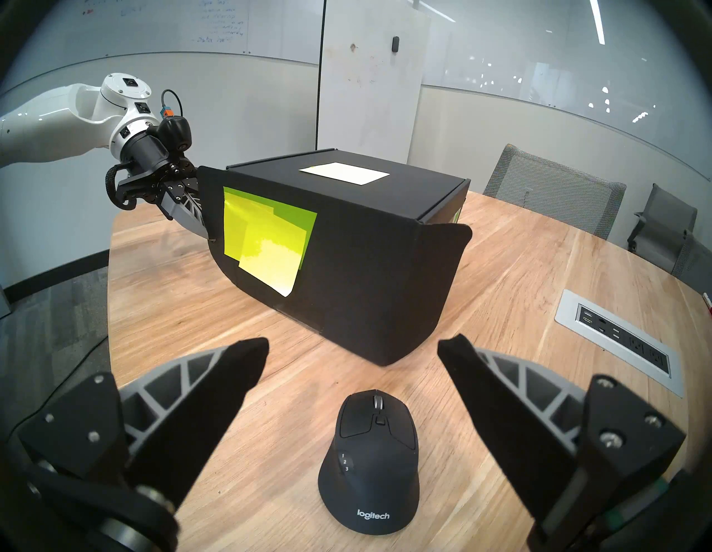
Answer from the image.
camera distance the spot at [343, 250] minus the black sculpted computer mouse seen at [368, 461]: 3 in
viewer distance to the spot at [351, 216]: 9 in
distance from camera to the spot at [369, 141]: 92 in
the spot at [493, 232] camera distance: 24 in
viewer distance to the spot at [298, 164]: 13 in
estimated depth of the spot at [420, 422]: 9 in
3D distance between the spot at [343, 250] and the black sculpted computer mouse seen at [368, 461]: 6 in
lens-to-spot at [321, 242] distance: 10 in
